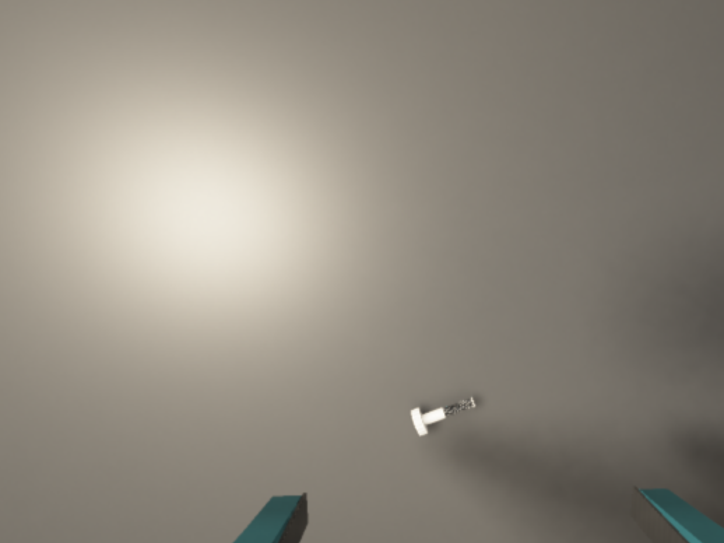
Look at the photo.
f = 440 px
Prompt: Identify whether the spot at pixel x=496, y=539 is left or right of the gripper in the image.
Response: right

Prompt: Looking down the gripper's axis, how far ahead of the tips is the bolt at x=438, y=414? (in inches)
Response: 2.4

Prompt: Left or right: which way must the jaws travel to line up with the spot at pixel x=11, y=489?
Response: left

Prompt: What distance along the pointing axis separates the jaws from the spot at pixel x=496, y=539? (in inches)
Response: 2.8

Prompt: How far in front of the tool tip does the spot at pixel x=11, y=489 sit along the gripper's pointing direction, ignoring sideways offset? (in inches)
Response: 2.6

